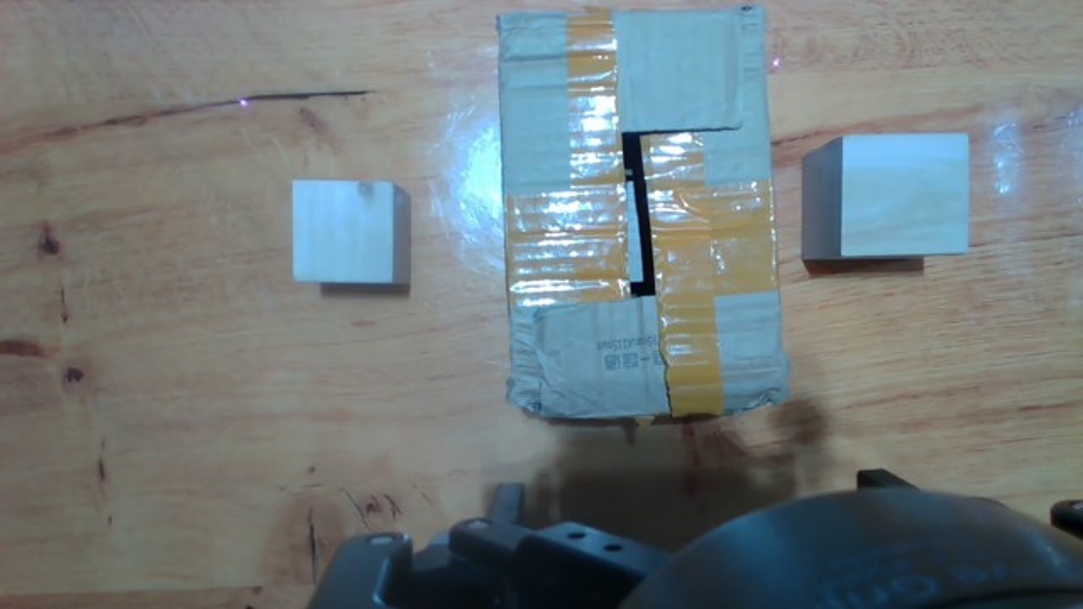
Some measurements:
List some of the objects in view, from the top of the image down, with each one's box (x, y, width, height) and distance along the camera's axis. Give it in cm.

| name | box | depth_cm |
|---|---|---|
| taped cardboard box | [498, 7, 291, 411] | 31.0 |
| white wooden block | [802, 134, 168, 127] | 36.6 |
| white wooden block | [293, 179, 118, 105] | 37.8 |

